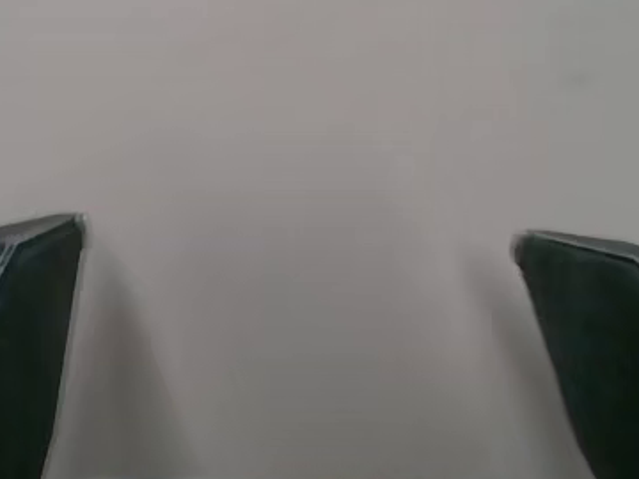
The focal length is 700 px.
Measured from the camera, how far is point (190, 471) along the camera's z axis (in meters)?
0.103

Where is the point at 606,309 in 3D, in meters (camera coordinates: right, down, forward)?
(0.032, 0.008, 0.083)

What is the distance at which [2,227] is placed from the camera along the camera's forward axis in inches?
3.38

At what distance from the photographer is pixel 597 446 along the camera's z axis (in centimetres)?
8.6

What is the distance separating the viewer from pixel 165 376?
10.7 centimetres

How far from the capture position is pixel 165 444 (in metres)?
0.103

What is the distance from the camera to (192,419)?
0.346 ft

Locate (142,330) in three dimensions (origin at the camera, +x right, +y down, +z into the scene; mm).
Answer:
(-28, 14, 109)

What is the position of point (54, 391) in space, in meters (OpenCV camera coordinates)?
(-0.032, 0.018, 0.083)

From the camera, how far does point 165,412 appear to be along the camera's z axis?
4.14 inches

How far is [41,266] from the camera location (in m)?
0.077

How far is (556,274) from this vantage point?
0.095 metres
